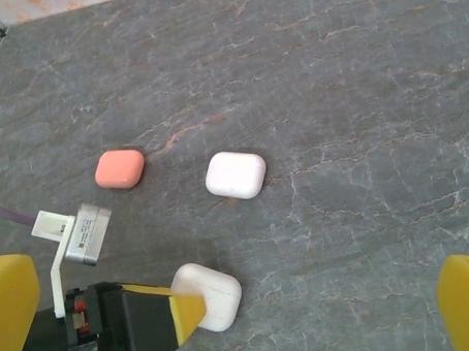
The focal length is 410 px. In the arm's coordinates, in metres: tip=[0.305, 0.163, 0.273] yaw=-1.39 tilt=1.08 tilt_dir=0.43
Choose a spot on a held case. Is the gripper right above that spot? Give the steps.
Held case: at (211, 292)
Spot straight below the gripper: (385, 346)
Offset right in the image ≈ -0.123 m
Offset up in the image ≈ 0.040 m
Image right, in the arm's axes = (cos(yaw), sin(yaw)) = (cos(-1.39), sin(-1.39)) = (0.180, -0.984)
Image up, in the arm's axes = (-sin(yaw), cos(yaw)) = (0.984, 0.180)
Move = offset right × image right + offset up × image up = -0.123 × (0.180, -0.984) + 0.040 × (0.984, 0.180) = (0.017, 0.128) m
Goal = tip + move = (0.305, 0.163) + (0.017, 0.128) = (0.322, 0.291) m
Length of the move = √(0.017² + 0.128²) = 0.129 m
Lined up (within 0.02 m)? 0.129 ≥ 0.02, so no
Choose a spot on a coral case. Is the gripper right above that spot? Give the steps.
Coral case: at (120, 169)
Spot straight below the gripper: (385, 346)
Offset right in the image ≈ -0.249 m
Offset up in the image ≈ 0.181 m
Image right, in the arm's axes = (cos(yaw), sin(yaw)) = (cos(-1.39), sin(-1.39)) = (0.180, -0.984)
Image up, in the arm's axes = (-sin(yaw), cos(yaw)) = (0.984, 0.180)
Move = offset right × image right + offset up × image up = -0.249 × (0.180, -0.984) + 0.181 × (0.984, 0.180) = (0.133, 0.278) m
Goal = tip + move = (0.305, 0.163) + (0.133, 0.278) = (0.438, 0.441) m
Length of the move = √(0.133² + 0.278²) = 0.308 m
Lined up (within 0.02 m)? 0.308 ≥ 0.02, so no
